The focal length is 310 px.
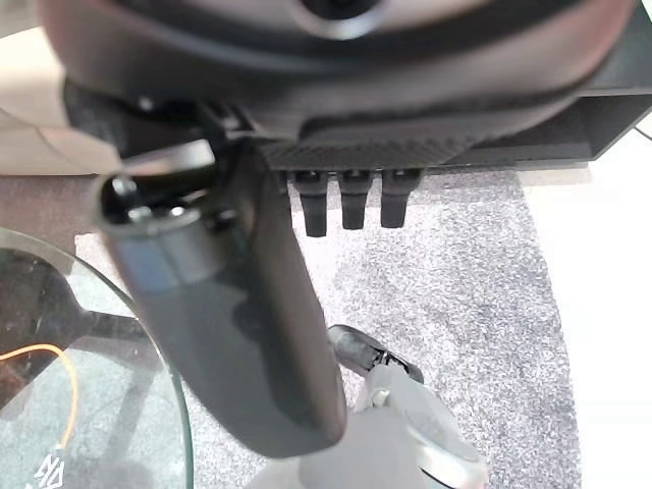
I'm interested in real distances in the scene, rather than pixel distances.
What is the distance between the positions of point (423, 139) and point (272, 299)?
0.144 feet

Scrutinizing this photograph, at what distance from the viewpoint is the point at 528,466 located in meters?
0.486

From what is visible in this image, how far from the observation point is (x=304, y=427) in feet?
0.264

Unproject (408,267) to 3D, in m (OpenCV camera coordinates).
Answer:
(0.170, 0.025, 0.610)

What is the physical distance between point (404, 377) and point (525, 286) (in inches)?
14.02

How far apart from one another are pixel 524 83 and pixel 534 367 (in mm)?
623

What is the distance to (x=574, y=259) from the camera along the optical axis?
57.2 cm

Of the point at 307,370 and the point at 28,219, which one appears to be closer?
the point at 307,370

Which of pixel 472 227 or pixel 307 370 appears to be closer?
pixel 307 370

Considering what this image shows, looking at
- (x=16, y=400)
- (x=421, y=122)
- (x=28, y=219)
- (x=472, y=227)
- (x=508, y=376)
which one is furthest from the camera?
(x=28, y=219)

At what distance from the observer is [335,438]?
9.0 cm

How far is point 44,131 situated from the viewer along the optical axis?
0.563 metres

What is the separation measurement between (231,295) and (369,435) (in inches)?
8.25

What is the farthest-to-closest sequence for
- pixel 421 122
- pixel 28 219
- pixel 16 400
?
pixel 28 219, pixel 16 400, pixel 421 122

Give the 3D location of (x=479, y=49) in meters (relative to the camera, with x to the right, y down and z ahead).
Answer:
(0.022, -0.029, 0.043)

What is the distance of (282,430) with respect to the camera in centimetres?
7.8

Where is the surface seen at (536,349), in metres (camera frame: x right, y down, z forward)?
(0.372, 0.166, 0.533)

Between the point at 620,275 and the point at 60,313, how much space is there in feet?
2.769

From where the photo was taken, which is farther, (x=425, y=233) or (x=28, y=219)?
(x=28, y=219)

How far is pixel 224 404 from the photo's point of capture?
0.070 metres

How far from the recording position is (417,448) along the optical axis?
228 mm

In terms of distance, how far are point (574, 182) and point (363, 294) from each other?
480 millimetres

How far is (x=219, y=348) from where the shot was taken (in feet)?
0.202
